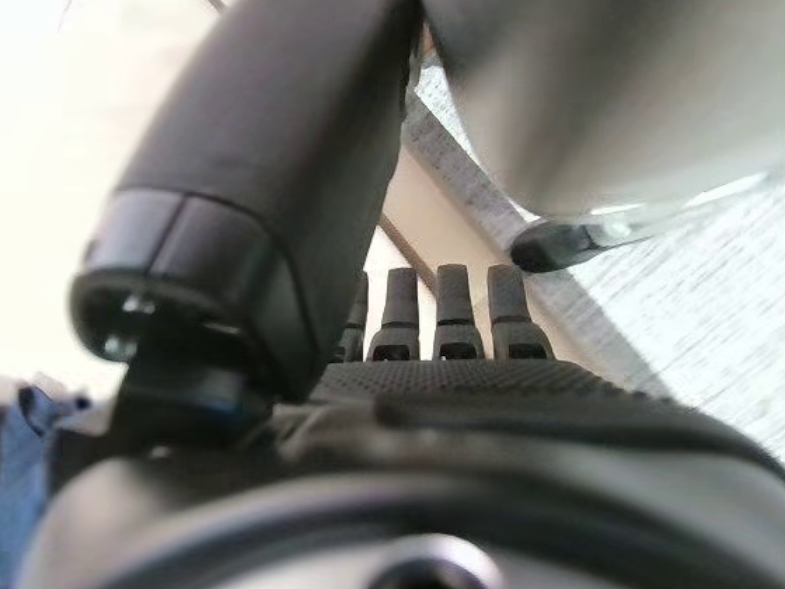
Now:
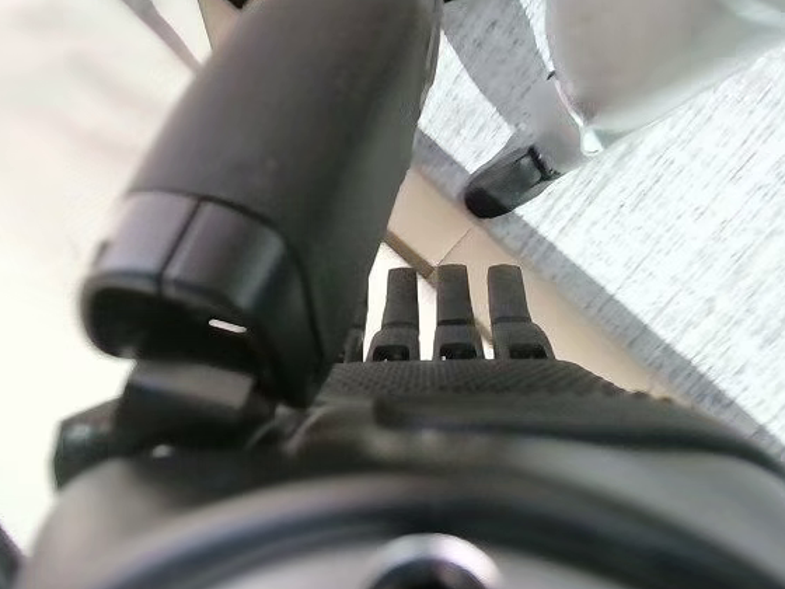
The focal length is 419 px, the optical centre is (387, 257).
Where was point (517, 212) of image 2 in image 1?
[570, 271]
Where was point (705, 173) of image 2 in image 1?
[778, 265]
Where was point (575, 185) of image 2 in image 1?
[633, 254]
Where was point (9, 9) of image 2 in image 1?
[146, 28]
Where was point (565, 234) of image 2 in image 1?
[616, 301]
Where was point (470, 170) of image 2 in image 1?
[526, 222]
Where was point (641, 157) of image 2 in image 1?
[709, 238]
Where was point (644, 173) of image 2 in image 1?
[710, 254]
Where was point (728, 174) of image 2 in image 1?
out of view
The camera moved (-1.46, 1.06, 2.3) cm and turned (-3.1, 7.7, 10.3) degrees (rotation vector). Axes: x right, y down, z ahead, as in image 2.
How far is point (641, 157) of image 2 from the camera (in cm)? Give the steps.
Match in image 1: (709, 238)
Lens distortion: small
Without the rotation = (709, 238) rotated by (3.1, -7.7, -10.3) degrees = (620, 170)
Parallax in x = 620 - 641 = -21 px
Pixels from centre = 620 - 387 = 233 px
Depth = (focal length · move right - pixels from centre · move ahead) / parallax = (419 · (-1.46) - 233 · 2.3) / (-21) = (-611.74 - 535.9) / (-21) = -1147.64 / (-21) = 54.6 cm
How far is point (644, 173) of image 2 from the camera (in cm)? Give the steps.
Match in image 1: (710, 254)
Lens distortion: small
Without the rotation = (710, 254) rotated by (3.1, -7.7, -10.3) degrees = (623, 184)
Parallax in x = 623 - 644 = -21 px
Pixels from centre = 623 - 387 = 236 px
Depth = (focal length · move right - pixels from centre · move ahead) / parallax = (419 · (-1.46) - 236 · 2.3) / (-21) = (-611.74 - 542.8) / (-21) = -1154.54 / (-21) = 55.0 cm
